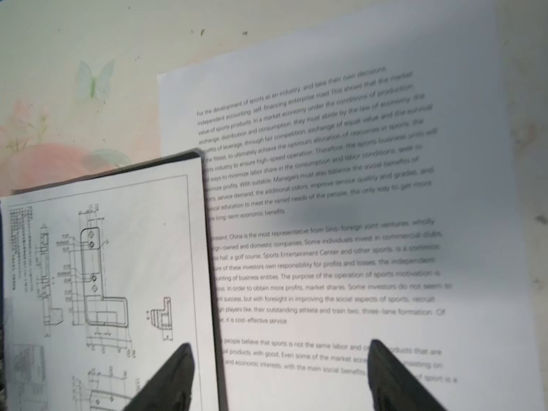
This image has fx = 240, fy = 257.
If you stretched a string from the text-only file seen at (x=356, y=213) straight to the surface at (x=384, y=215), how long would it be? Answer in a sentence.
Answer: A string stretched from the text-only file seen at (x=356, y=213) to the surface at (x=384, y=215) would measure 0.6 in.
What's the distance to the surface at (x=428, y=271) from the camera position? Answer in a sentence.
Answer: The depth of the surface at (x=428, y=271) is 5.0 in.
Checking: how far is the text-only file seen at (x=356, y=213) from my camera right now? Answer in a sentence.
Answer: The text-only file seen at (x=356, y=213) sits 5.5 in from the camera.
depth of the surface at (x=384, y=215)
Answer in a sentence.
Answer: The camera depth at the surface at (x=384, y=215) is 5.3 in.
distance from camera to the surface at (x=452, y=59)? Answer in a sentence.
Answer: The surface at (x=452, y=59) is at a depth of 5.1 in.
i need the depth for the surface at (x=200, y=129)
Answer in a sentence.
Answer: Along the camera's viewing axis, the surface at (x=200, y=129) is 6.9 in out.
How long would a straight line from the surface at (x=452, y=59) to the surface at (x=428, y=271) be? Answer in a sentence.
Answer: The distance of the surface at (x=452, y=59) from the surface at (x=428, y=271) is about 4.2 in.
